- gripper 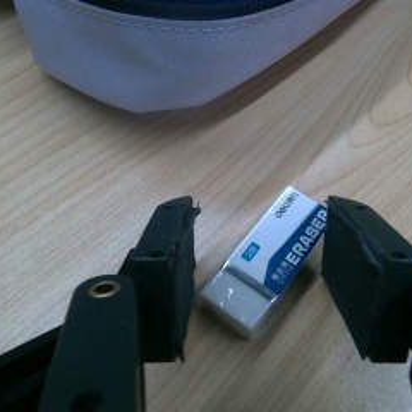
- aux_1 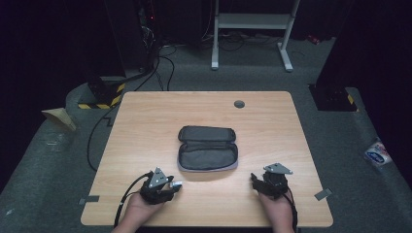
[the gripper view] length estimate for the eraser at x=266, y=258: 40 millimetres.
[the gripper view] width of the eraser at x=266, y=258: 18 millimetres.
